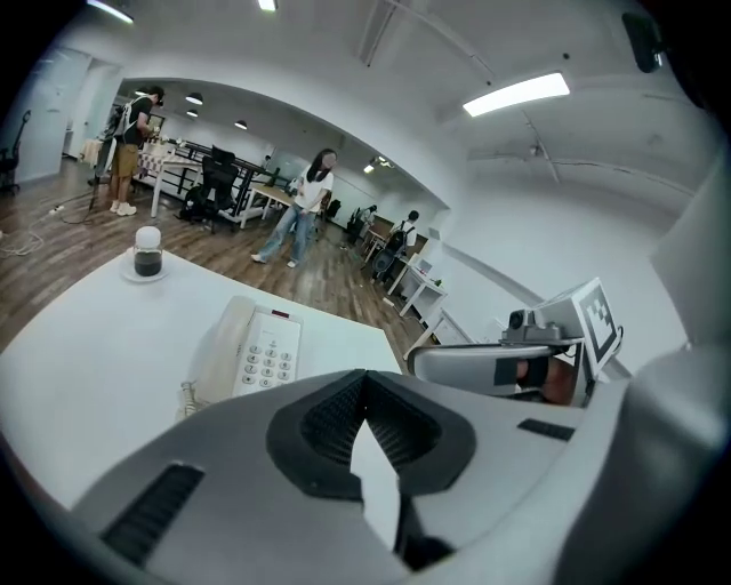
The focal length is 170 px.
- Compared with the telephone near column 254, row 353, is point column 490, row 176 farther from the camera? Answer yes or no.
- yes
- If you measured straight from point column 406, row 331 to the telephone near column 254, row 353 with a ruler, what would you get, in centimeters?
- Just about 238.8 cm.
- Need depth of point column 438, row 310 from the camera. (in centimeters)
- It's about 275.0 cm away.
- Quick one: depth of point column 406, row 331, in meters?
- About 2.449 m from the camera.
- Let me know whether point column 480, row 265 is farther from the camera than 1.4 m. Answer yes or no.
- yes
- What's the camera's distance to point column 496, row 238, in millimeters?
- About 2096 mm from the camera.
